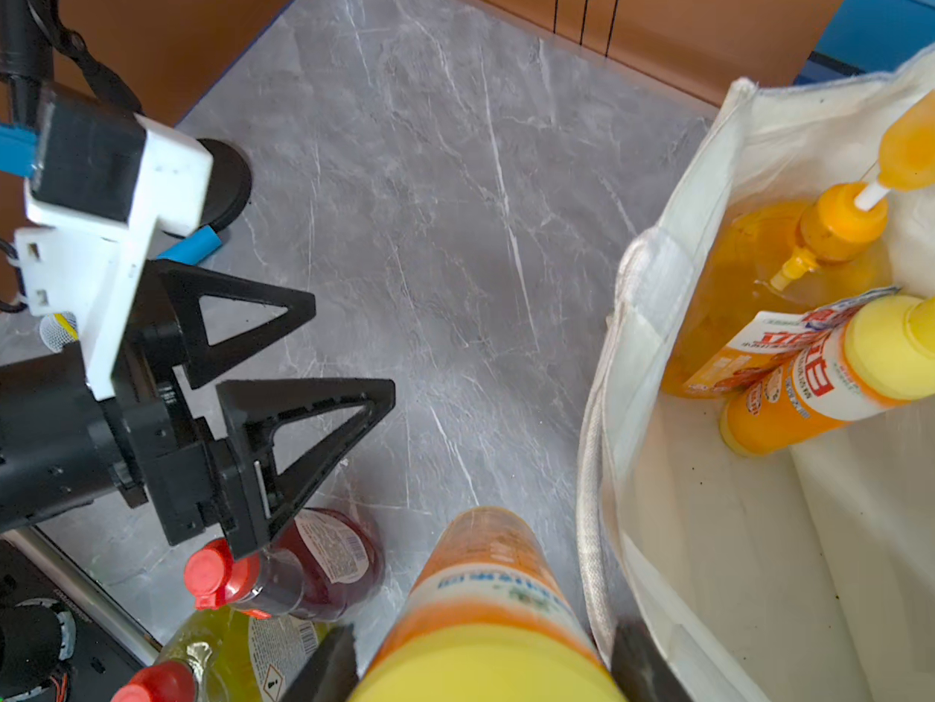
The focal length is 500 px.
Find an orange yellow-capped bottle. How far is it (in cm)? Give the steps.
Position in the image: (796, 256)
Edge pixels: (777, 203), (845, 298)
Apparent size = √((845 − 777)² + (298 − 203)²) = 117 px
Physical size ≈ 6.5 cm
Distance = focal length × physical size ÷ apparent size = 500 × 6.5 ÷ 117 = 27.8 cm
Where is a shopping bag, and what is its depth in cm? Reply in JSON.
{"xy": [926, 598], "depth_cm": 31.8}
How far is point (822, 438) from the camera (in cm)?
39.5
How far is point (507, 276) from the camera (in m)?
0.514
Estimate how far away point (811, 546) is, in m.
0.418
